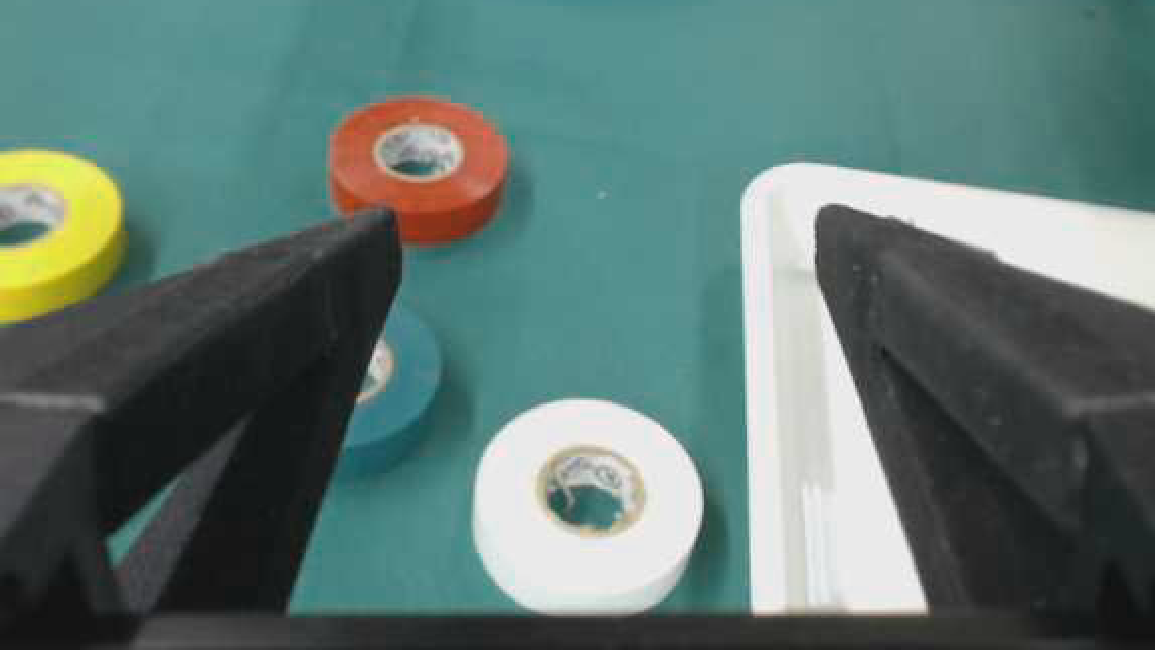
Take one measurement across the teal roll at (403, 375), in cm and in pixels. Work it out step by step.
Physical size: about 5.8 cm
Edge pixels: (369, 474), (422, 322)
Size in pixels = sqrt((422 - 369)^2 + (474 - 322)^2) = 161 px
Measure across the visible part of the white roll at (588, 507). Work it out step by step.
Physical size: about 7.0 cm
Edge pixels: (473, 507), (703, 507)
Size in pixels = 703 - 473 = 230 px
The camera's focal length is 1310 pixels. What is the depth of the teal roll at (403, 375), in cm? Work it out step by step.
Distance = focal length * physical size / size in pixels = 1310 * 5.8 / 161 = 47.2 cm
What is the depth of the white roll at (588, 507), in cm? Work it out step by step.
Distance = focal length * physical size / size in pixels = 1310 * 7.0 / 230 = 39.9 cm
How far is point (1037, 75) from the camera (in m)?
0.67
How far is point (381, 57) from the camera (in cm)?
60.1
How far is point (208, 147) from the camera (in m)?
0.54
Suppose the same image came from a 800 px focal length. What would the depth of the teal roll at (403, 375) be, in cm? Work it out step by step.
Distance = focal length * physical size / size in pixels = 800 * 5.8 / 161 = 28.8 cm
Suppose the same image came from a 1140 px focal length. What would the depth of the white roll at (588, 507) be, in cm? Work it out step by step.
Distance = focal length * physical size / size in pixels = 1140 * 7.0 / 230 = 34.7 cm
